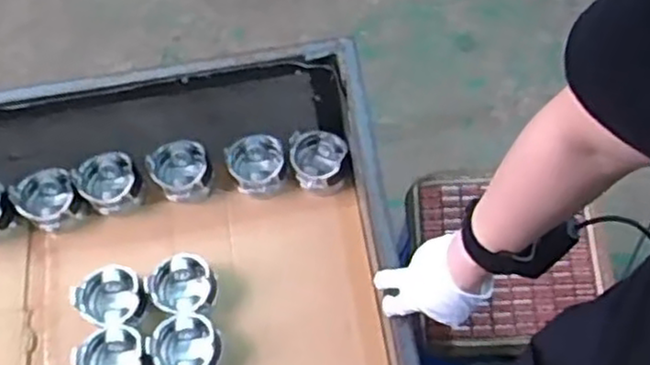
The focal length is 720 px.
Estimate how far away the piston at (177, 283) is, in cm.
102.6
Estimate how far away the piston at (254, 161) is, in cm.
112.6
